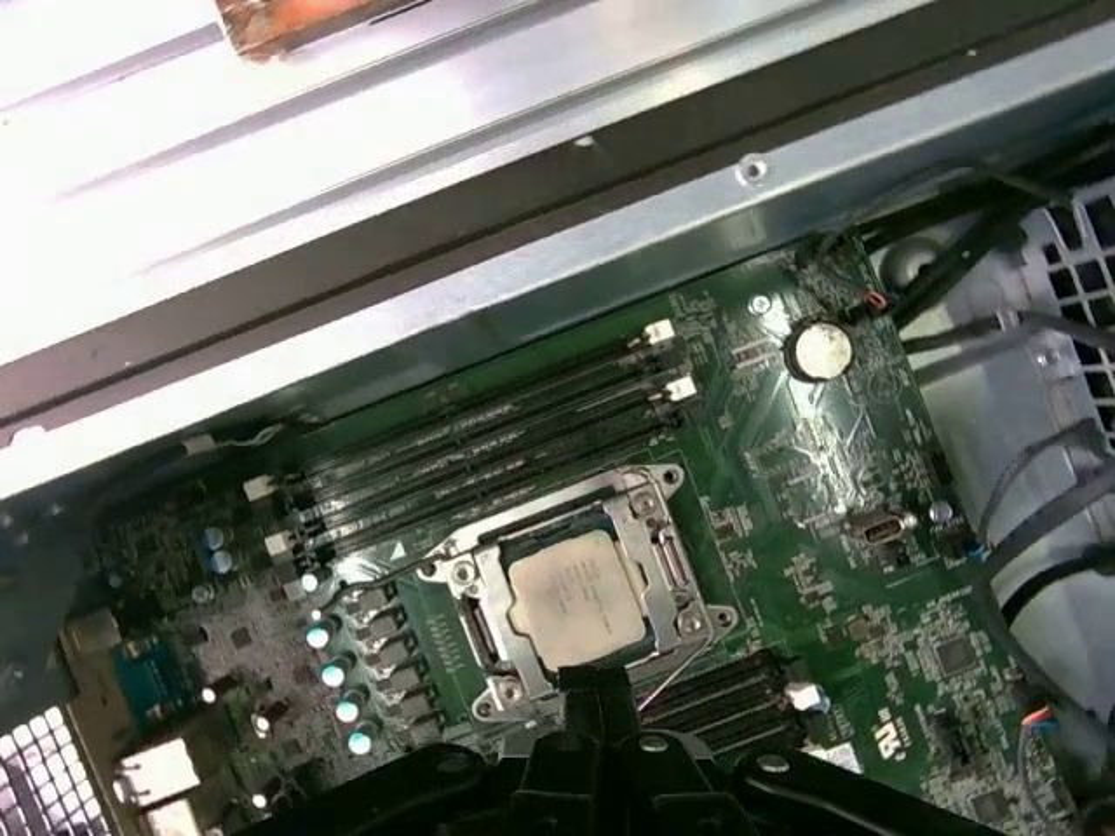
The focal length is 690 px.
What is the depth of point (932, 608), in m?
0.252
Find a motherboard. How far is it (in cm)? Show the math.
Position in the image: (690, 488)
Edge pixels: (214, 781), (966, 522)
Size in pixels = √((966 - 214)² + (781 - 522)²) = 795 px
True size ≈ 28.7 cm
Depth = focal length · true size / size in pixels = 690 · 28.7 / 795 = 24.9 cm
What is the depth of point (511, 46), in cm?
27.1
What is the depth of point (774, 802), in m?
0.102
